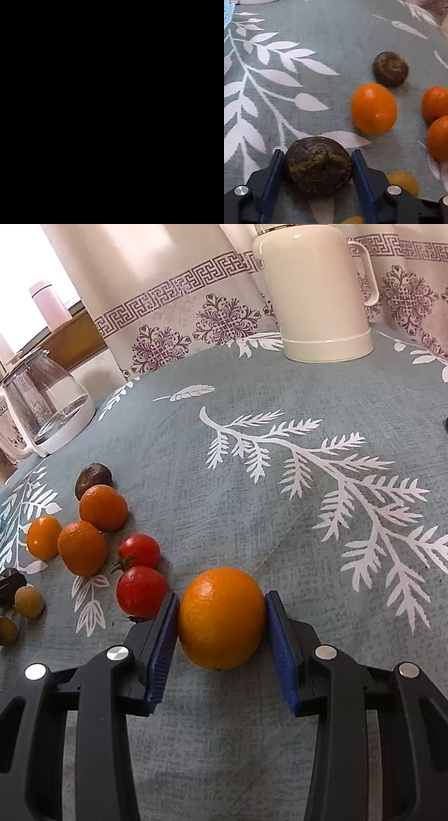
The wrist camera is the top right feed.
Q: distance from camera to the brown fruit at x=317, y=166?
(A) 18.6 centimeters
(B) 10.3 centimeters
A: B
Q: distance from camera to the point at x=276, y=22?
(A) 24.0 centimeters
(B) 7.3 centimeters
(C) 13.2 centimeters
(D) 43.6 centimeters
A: A
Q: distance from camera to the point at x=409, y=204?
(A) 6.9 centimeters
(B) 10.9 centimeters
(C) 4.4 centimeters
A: A
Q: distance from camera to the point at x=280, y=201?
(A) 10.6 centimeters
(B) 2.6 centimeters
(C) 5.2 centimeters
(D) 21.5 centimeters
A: A
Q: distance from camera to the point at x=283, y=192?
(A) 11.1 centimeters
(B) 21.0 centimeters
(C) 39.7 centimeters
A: A
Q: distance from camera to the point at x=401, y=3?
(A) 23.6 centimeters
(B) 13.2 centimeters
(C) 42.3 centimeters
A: C
